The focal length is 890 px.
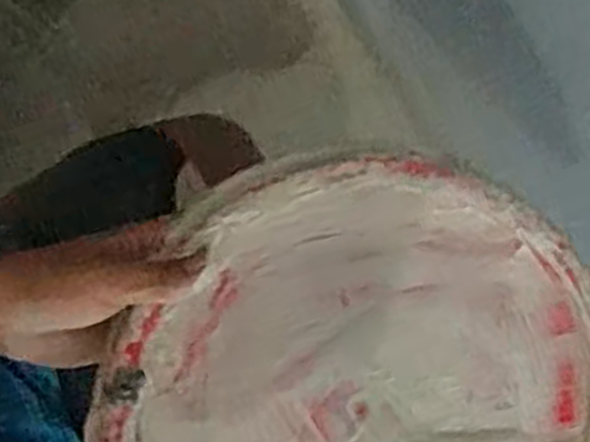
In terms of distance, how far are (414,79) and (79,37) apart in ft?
1.240

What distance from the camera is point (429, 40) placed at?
0.948 m

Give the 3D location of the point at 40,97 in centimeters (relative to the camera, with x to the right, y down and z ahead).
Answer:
(-27.6, -13.3, 98.4)

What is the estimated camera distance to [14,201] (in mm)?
591

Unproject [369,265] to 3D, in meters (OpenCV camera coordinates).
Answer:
(0.043, 0.026, 0.509)

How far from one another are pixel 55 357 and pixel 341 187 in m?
0.184

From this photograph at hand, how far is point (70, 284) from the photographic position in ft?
1.519

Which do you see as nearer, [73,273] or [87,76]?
[73,273]

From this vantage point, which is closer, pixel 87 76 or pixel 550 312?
pixel 550 312

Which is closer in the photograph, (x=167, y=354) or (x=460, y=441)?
(x=460, y=441)

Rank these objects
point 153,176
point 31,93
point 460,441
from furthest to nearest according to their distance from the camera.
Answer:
point 31,93
point 153,176
point 460,441

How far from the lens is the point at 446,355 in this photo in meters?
0.517

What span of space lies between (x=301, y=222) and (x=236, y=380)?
0.097 metres

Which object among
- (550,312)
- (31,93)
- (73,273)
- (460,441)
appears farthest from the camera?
(31,93)

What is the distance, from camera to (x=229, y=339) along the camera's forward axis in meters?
0.492

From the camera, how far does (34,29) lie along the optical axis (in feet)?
3.208

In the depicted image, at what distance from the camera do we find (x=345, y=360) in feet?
1.656

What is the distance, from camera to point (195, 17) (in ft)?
3.360

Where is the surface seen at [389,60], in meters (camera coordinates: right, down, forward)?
(0.098, -0.166, 0.945)

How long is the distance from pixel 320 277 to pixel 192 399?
3.91 inches

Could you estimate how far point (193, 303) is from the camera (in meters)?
0.486

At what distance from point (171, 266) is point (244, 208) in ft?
0.174
